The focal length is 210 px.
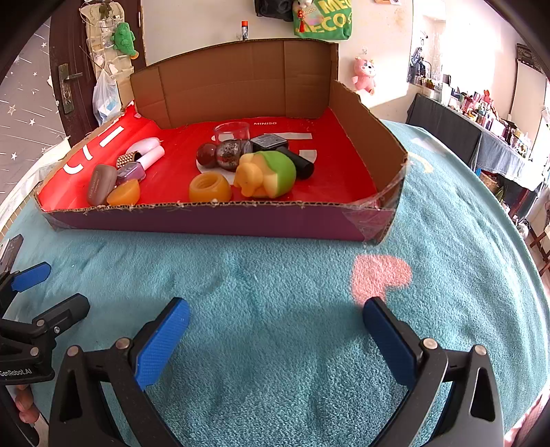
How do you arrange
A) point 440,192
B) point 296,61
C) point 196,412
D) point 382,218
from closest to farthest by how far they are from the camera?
point 196,412 < point 382,218 < point 440,192 < point 296,61

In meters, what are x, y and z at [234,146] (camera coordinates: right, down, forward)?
(-0.038, -0.086, 0.181)

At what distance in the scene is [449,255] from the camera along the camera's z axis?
12.8cm

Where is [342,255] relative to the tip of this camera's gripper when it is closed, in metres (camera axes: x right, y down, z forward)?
(0.043, -0.026, 0.005)

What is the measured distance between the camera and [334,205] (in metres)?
0.101

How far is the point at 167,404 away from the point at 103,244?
14.5 cm

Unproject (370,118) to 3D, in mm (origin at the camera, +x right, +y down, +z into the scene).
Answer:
(68, -87, 123)

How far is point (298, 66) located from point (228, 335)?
1.098 ft

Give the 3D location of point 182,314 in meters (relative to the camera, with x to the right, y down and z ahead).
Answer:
(-0.049, 0.040, 0.098)

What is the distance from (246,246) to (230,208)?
4.0 cm

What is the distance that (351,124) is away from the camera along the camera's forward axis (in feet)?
0.567

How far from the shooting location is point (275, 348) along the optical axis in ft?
0.316

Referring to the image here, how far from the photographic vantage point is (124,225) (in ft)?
0.447

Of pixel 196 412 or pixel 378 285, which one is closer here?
pixel 196 412

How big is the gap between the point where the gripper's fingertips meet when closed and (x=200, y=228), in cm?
6.8

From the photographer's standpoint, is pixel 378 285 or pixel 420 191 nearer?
pixel 378 285

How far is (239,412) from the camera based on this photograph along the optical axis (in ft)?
0.242

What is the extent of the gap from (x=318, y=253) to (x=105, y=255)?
17.2 cm

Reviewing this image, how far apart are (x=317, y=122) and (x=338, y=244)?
0.231 m

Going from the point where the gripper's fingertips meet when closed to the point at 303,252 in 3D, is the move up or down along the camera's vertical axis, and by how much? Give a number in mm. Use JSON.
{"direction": "up", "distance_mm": 27}

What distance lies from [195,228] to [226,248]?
1.02 inches

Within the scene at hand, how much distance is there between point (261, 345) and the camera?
9.8 centimetres

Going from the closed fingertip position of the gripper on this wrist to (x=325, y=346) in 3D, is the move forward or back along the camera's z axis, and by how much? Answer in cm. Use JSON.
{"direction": "back", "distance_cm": 3.3}

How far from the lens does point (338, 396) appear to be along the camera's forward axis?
7.8 centimetres

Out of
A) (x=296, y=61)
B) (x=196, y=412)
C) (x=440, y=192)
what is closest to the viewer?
(x=196, y=412)

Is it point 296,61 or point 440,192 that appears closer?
point 440,192

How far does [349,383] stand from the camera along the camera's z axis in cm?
8.1
